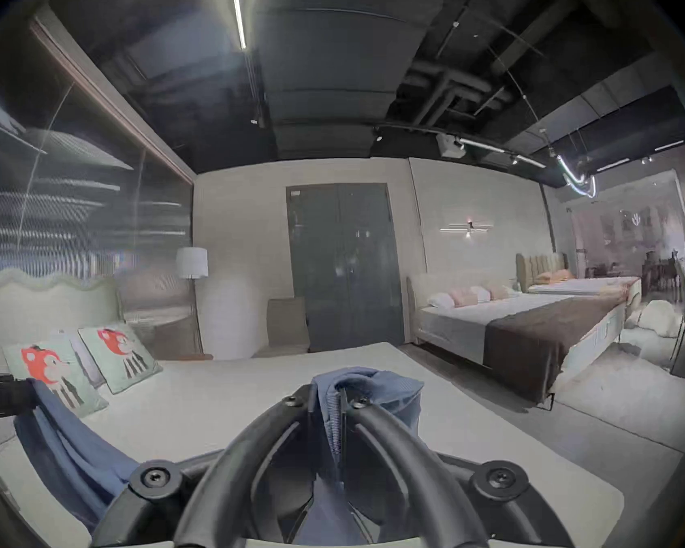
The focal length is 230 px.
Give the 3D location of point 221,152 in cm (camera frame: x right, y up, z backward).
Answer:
(-182.4, 189.8, -292.0)

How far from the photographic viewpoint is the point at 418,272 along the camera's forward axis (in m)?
3.217

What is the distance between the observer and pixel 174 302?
7.011ft

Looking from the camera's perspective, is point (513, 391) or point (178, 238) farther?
point (178, 238)

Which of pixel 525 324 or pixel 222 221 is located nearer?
pixel 525 324

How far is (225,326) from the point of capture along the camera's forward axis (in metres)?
2.696

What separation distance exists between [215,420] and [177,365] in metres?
0.835

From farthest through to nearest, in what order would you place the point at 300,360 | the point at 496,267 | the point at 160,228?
the point at 496,267, the point at 160,228, the point at 300,360

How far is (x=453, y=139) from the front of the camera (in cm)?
329.2

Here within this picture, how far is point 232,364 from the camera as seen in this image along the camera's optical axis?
3.903 ft

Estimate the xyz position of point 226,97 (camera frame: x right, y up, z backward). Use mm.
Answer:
(-1648, 2619, -2435)

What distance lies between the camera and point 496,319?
1.623 m

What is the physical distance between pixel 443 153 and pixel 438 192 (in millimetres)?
823

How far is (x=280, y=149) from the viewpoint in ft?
9.143

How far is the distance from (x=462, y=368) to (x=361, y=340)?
1.437 m

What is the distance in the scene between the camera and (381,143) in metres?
3.315

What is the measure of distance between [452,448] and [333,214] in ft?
9.808

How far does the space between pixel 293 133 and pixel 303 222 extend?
3.863 feet

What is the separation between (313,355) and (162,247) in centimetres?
208.4

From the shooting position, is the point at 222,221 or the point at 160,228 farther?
the point at 222,221

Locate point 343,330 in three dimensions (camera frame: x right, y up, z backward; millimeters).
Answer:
(13, -751, -3012)

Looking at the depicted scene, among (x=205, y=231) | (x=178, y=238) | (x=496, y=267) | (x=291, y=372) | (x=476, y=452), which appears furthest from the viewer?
(x=496, y=267)

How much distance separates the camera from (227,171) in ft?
9.524
